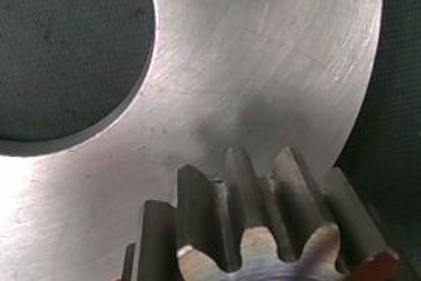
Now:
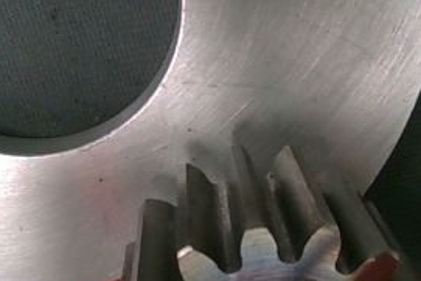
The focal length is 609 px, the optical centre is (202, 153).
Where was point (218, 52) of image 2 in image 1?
[188, 63]
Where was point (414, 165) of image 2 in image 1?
[365, 161]
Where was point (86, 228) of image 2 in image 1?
[75, 221]
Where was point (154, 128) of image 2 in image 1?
[134, 130]
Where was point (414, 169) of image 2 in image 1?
[366, 165]
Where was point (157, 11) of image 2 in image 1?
[135, 29]
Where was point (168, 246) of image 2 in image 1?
on the gripper
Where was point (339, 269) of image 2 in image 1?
on the gripper
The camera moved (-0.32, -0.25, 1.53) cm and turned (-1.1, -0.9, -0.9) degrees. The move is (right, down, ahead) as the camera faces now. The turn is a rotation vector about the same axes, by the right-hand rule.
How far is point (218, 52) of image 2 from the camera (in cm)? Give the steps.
Match in image 1: (188, 63)
Lens distortion: small
Corrected for the turn = (188, 63) rotated by (1.1, 0.9, 0.9) degrees = (199, 51)
Parallax in x = 199 − 218 = -19 px
Pixels from centre = 199 − 202 = -3 px
Depth = (focal length × move right − pixels from centre × move ahead) ÷ parallax = (609 × (-0.32) − (-3) × 1.53) ÷ (-19) = (-194.88 − (-4.59)) ÷ (-19) = -190.29 ÷ (-19) = 10.0 cm
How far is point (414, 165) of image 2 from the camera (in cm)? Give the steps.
Match in image 1: (365, 161)
Lens distortion: small
Corrected for the turn = (365, 161) rotated by (1.1, 0.9, 0.9) degrees = (375, 152)
Parallax in x = 375 − 414 = -39 px
Pixels from centre = 375 − 202 = 173 px
Depth = (focal length × move right − pixels from centre × move ahead) ÷ parallax = (609 × (-0.32) − 173 × 1.53) ÷ (-39) = (-194.88 − 264.69) ÷ (-39) = -459.57 ÷ (-39) = 11.8 cm
